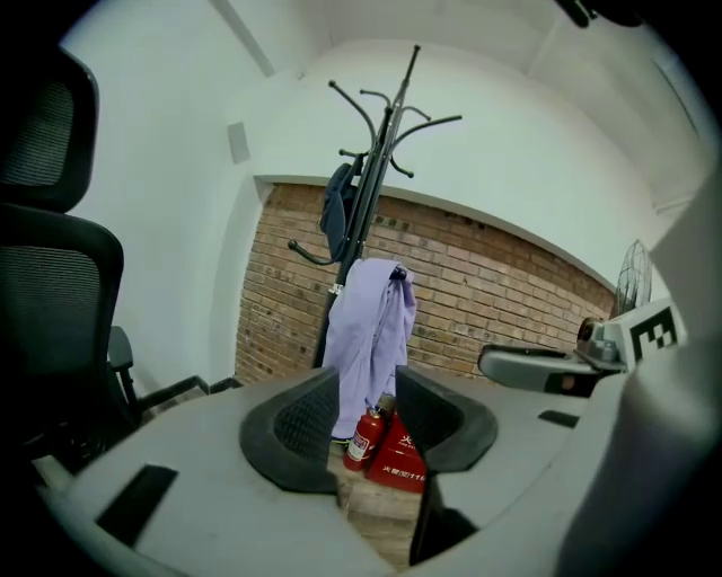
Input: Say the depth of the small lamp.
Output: I'd need a view that shows the small lamp, and this one doesn't.
Input: the depth at the dark garment?
Output: 35.6 cm
Input: If I'm looking through this camera, how far away is the black coat rack at (x=377, y=147)?
Output: 36.2 cm
Input: Determine whether the point at (x=363, y=296) or the point at (x=388, y=325) is closer to the camera.
Output: the point at (x=363, y=296)
